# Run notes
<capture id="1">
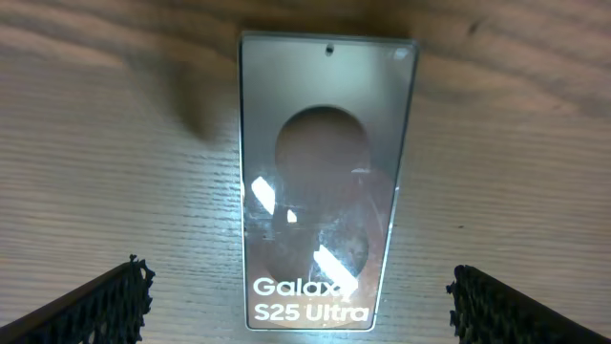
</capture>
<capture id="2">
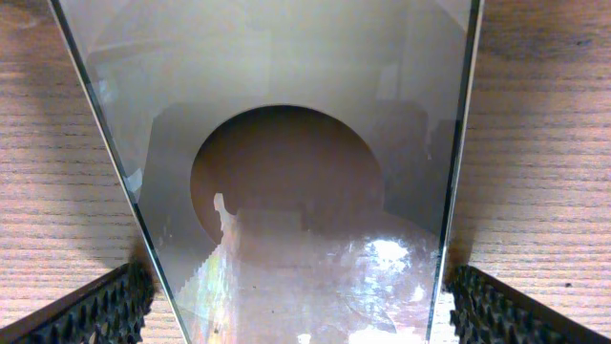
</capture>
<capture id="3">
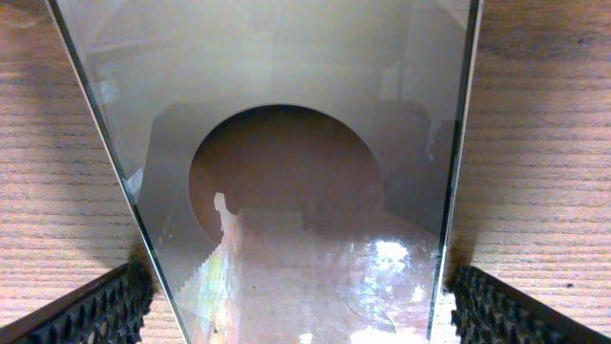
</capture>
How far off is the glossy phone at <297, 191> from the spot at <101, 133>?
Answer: 4.9 cm
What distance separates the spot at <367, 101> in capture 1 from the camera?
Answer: 13.8 cm
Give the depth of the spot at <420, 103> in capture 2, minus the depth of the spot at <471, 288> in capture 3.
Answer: -2.2 cm
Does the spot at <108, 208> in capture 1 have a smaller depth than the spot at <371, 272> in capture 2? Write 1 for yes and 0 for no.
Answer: 0
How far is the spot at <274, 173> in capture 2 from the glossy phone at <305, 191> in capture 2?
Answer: 0.9 cm
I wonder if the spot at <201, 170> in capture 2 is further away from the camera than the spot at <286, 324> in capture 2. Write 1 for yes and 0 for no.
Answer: 0
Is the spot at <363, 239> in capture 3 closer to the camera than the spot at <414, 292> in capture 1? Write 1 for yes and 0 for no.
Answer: 1
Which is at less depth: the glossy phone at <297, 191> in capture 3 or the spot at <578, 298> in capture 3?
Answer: the glossy phone at <297, 191> in capture 3
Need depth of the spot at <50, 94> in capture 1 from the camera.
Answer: 13.7 cm
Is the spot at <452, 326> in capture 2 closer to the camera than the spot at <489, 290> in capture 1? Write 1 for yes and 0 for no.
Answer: 0
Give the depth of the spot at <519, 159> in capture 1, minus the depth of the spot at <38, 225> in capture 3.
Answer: 7.6 cm
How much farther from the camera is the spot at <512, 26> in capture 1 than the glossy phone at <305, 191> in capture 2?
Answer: 6.4 cm
